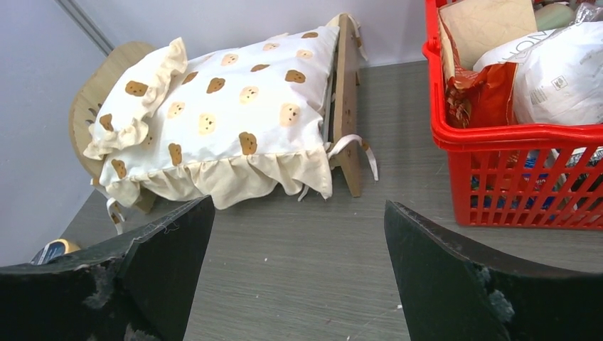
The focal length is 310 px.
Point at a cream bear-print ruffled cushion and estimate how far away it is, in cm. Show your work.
Pixel: (139, 91)
Endpoints: (114, 86), (155, 110)
Apparent size = √((155 - 114)² + (110 - 86)²) = 48 px
Physical size ≈ 8.8 cm
Depth = focal length × physical size / apparent size = 310 × 8.8 / 48 = 56.8 cm
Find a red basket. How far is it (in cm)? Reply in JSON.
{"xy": [508, 195], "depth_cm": 35.2}
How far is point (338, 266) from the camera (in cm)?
48.5
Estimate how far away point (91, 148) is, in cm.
57.6
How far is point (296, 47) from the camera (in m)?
0.578
